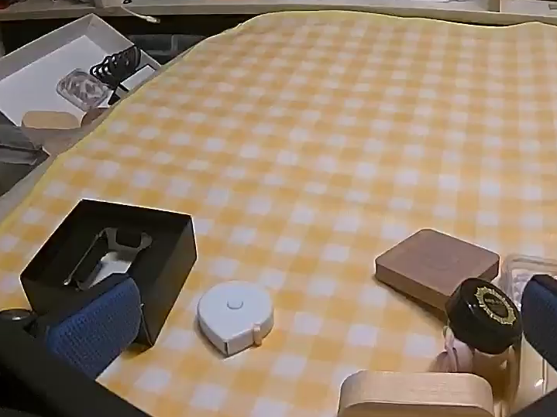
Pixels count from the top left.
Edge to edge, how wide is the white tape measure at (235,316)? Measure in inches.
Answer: Close to 2.0 inches.
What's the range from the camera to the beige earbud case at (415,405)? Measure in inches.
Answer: 11.1 inches.
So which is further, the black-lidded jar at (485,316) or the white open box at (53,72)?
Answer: The white open box is the farther one.
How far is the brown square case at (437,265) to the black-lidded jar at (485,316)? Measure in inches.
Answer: I'd say 3.8 inches.
